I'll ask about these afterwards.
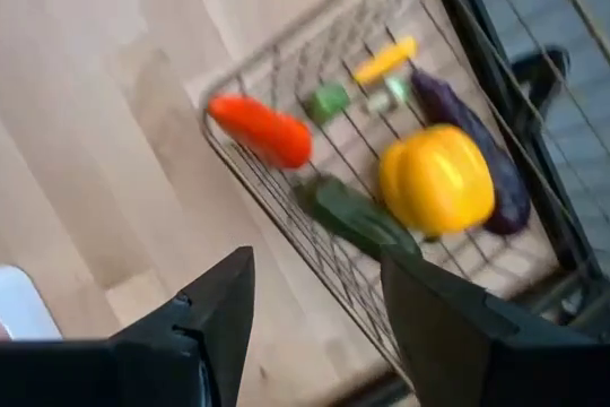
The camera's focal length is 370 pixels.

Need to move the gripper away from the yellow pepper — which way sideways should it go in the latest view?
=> left
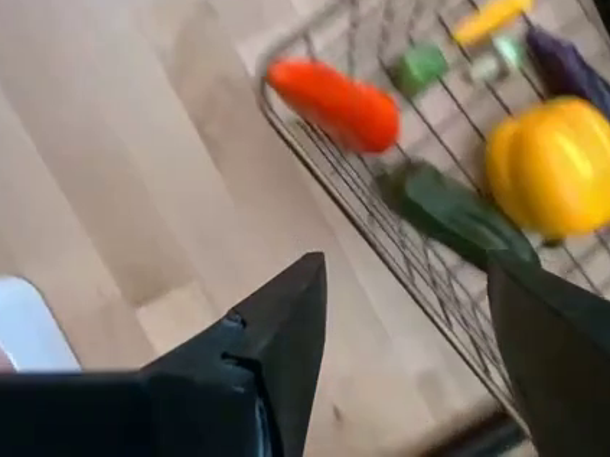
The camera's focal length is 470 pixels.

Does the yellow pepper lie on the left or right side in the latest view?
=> right
